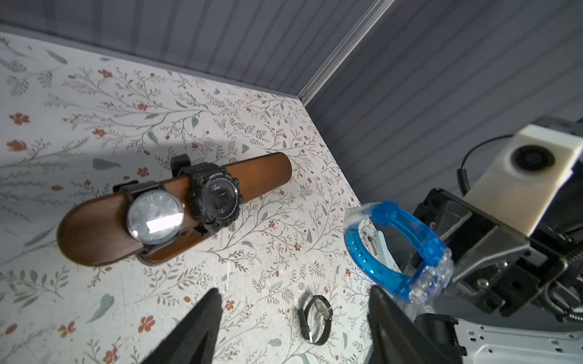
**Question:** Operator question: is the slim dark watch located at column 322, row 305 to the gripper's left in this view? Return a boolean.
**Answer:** False

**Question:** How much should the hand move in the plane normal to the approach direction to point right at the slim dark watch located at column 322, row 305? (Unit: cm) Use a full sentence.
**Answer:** The in-plane displacement from the gripper axis to the slim dark watch located at column 322, row 305 amounts to 5.9 centimeters to the right and 27.7 centimeters down.

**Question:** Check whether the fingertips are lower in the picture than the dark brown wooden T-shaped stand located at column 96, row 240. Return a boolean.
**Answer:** True.

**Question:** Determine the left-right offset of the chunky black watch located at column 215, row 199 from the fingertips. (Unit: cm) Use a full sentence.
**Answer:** The left/right gap between the gripper fingers and the chunky black watch located at column 215, row 199 measures 7.0 centimeters to the left.

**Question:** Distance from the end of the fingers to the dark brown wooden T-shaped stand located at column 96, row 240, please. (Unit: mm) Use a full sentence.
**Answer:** Measured from the fingertips, the dark brown wooden T-shaped stand located at column 96, row 240 is 136 millimeters away.

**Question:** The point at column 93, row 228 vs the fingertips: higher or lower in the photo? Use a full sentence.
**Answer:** In the photo, the point at column 93, row 228 appears higher than the fingertips.

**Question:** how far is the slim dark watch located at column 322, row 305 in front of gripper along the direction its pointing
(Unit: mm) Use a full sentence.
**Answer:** Projected onto the approach axis, the distance from the fingertips to the slim dark watch located at column 322, row 305 comes to 180 millimeters.

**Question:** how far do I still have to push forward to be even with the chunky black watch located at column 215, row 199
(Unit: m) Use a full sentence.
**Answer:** In the pointing direction, the distance still to close between the jaws and the chunky black watch located at column 215, row 199 is 0.101 meters.

